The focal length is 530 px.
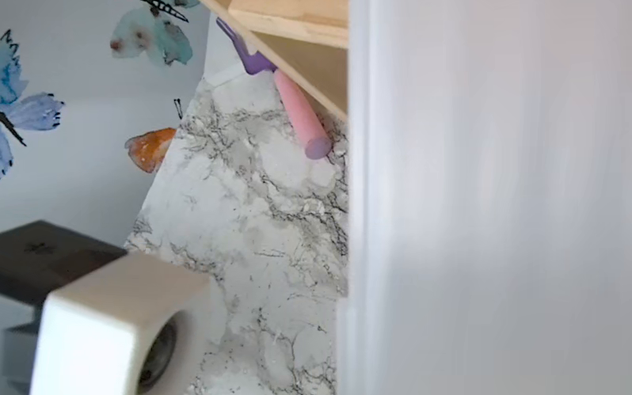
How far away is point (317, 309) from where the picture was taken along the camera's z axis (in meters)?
0.456

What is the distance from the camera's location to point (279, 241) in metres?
0.514

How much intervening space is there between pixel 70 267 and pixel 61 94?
0.621 m

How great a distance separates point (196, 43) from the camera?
2.529ft

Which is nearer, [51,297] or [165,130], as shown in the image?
[51,297]

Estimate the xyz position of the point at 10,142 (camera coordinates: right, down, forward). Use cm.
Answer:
(-31.6, -4.9, 65.9)

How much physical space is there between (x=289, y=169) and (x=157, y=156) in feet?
0.932

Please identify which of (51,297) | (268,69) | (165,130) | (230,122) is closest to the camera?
(51,297)

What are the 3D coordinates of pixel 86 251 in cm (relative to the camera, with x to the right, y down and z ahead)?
(-4.6, 1.2, 12.3)

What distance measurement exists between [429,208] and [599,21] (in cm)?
3.7

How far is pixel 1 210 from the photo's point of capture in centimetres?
66.4

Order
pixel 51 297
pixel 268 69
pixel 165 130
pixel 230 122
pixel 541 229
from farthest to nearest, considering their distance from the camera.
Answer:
pixel 165 130 > pixel 230 122 > pixel 268 69 > pixel 51 297 > pixel 541 229

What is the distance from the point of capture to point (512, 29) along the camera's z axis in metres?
0.080

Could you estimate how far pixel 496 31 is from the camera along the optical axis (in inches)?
3.18

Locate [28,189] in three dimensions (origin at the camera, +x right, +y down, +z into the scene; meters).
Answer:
(-0.310, -0.002, 0.677)

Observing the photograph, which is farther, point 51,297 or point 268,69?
point 268,69

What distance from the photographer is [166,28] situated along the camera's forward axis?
745mm

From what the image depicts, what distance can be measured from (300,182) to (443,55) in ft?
1.444

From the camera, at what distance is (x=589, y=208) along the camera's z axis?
0.080m

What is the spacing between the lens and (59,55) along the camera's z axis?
0.675 meters

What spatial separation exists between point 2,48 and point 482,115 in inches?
26.10

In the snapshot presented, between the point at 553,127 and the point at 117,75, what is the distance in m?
0.700
